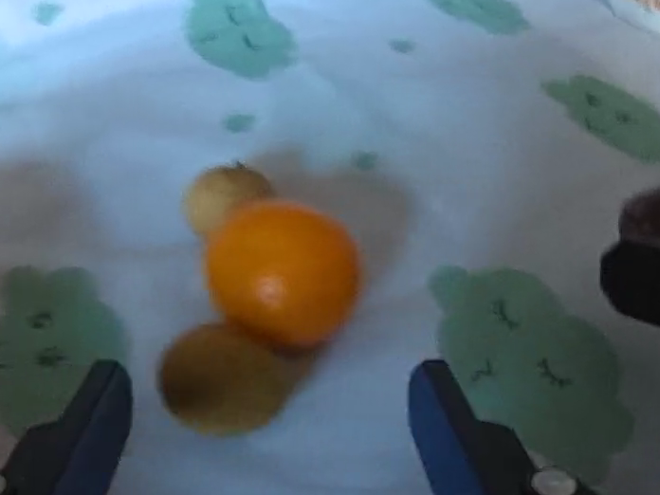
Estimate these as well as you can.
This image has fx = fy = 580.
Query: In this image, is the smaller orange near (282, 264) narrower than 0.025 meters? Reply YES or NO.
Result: NO
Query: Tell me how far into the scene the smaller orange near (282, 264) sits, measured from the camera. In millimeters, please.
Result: 130 millimeters
